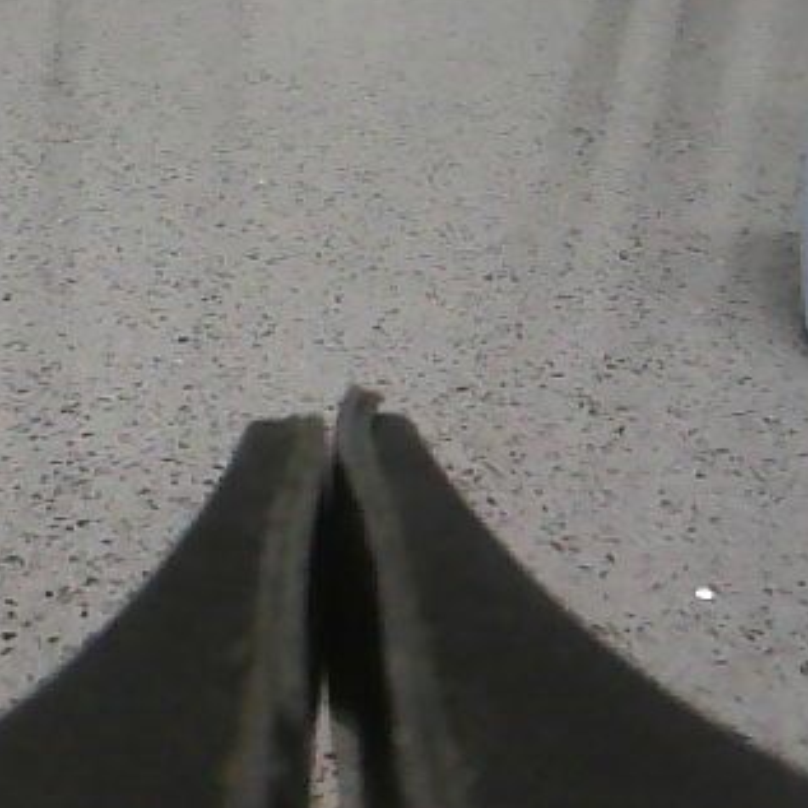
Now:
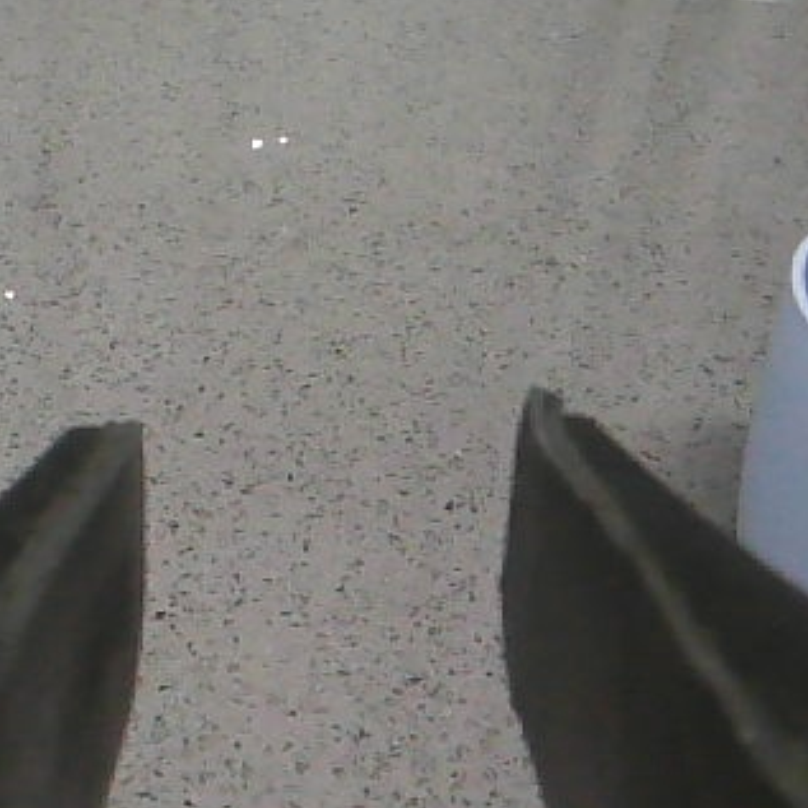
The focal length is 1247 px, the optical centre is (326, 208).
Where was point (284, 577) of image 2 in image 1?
[321, 325]
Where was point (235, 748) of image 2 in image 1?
hidden
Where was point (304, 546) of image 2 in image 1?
[341, 306]
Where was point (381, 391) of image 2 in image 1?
[414, 209]
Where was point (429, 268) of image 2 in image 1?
[456, 136]
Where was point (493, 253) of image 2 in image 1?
[520, 128]
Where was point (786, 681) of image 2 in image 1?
on the gripper
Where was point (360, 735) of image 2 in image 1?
hidden
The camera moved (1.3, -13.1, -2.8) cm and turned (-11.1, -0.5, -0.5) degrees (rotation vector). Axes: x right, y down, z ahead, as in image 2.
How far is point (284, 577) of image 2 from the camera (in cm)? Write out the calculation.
In image 1: (321, 325)
Lens distortion: small
Without the rotation = (321, 325) rotated by (11.1, 0.5, 0.5) degrees = (332, 83)
Disparity in y = 83 - 577 = -494 px
Pixels from centre = 83 - 208 = -125 px
Depth = (focal length * move down - pixels from centre * move ahead) / disparity = (1247 * (-13.1) - (-125) * (-2.8)) / (-494) = (-16335.7 - 350) / (-494) = -16685.7 / (-494) = 33.8 cm
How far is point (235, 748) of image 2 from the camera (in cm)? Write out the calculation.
In image 1: hidden, so can't triangulate
Estimated depth ≈ 29.9 cm
